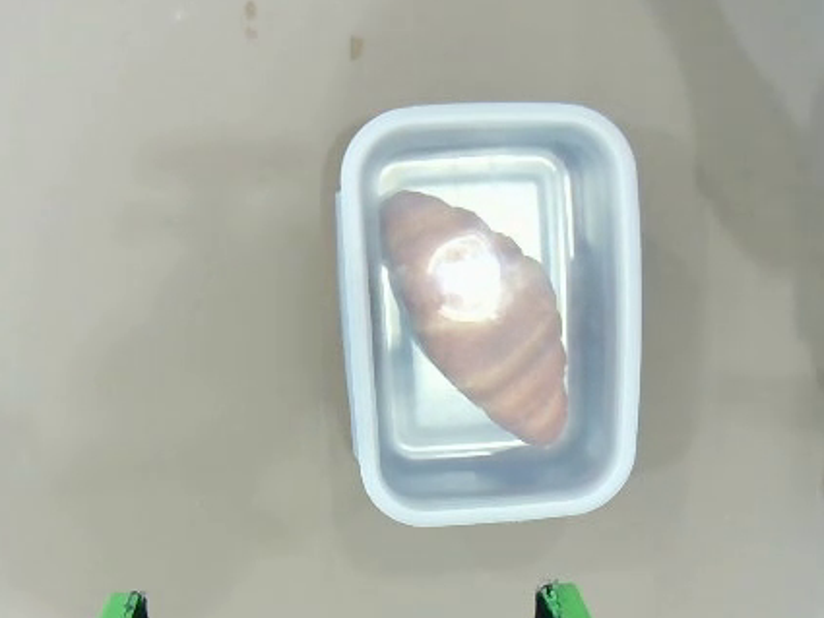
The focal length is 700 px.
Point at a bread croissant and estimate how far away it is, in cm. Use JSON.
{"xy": [477, 297], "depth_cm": 31.0}
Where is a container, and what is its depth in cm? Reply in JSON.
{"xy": [541, 171], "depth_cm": 33.5}
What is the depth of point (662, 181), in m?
0.334
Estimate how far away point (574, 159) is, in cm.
32.6
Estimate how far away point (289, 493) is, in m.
0.391
